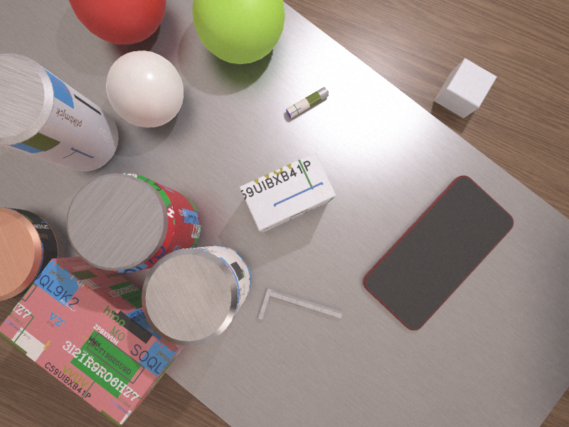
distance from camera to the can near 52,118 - 29.2 cm
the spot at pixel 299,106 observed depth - 39.9 cm
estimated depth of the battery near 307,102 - 39.9 cm
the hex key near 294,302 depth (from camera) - 39.0 cm
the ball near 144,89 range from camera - 34.5 cm
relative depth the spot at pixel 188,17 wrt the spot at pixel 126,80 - 7.2 cm
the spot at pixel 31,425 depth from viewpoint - 39.2 cm
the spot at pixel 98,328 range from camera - 32.3 cm
